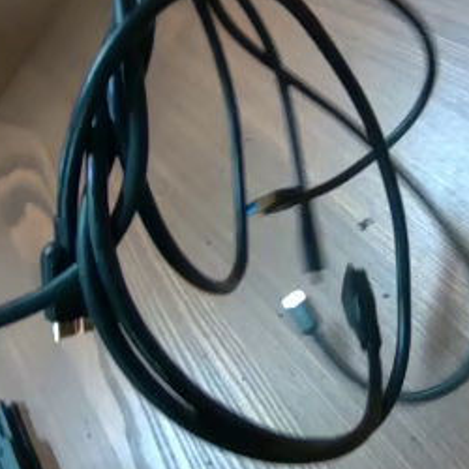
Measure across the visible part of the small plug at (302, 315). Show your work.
Real size ≈ 3.5 cm
Edge pixels: (289, 293), (314, 333)
Size in pixels = sqrt((314 - 289)^2 + (333 - 293)^2) = 47 px
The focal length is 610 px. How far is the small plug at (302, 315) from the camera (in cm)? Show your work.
Distance = focal length * real size / size in pixels = 610 * 3.5 / 47 = 45.4 cm
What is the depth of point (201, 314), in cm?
48.8
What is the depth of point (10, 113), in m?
0.767
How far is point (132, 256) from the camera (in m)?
0.557
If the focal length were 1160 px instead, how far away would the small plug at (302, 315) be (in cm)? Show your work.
Distance = focal length * real size / size in pixels = 1160 * 3.5 / 47 = 86.4 cm
